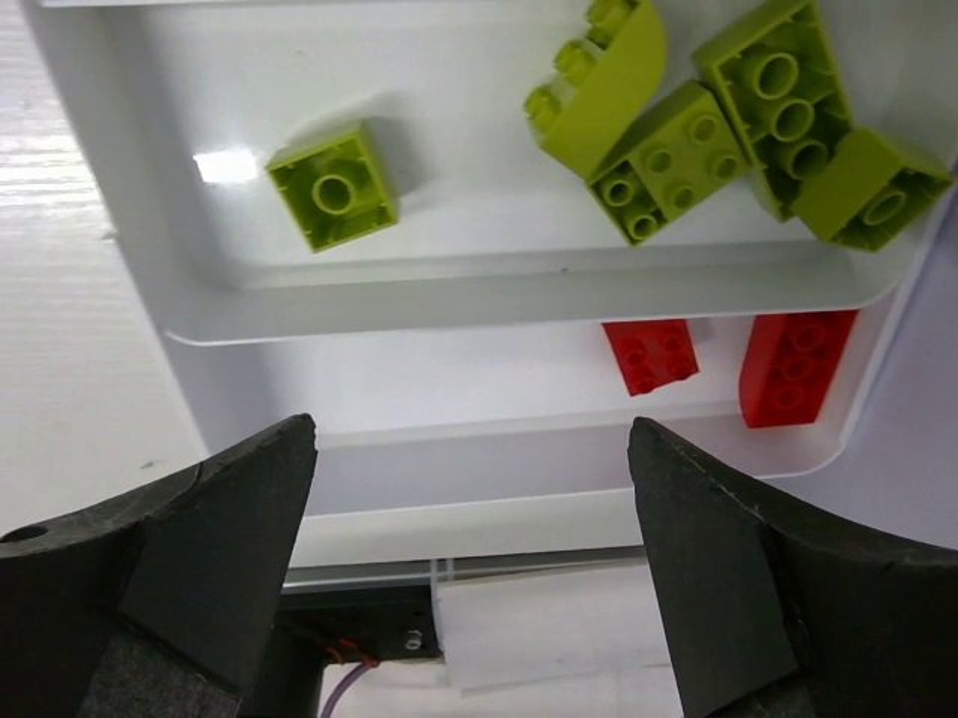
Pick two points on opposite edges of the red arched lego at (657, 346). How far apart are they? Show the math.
Real size ≈ 3.1 cm
Edges: (618, 361), (689, 335)
Size in pixels = √((689 - 618)² + (361 - 335)²) = 76 px
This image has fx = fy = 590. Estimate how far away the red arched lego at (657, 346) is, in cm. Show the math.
Distance from the camera = focal length × real size / size in pixels = 590 × 3.1 / 76 = 24.1 cm
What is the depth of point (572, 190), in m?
0.217
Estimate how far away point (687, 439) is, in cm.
28.0
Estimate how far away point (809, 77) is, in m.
0.181
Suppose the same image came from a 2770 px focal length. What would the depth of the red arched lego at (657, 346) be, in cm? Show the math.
Distance from the camera = focal length × real size / size in pixels = 2770 × 3.1 / 76 = 113.0 cm
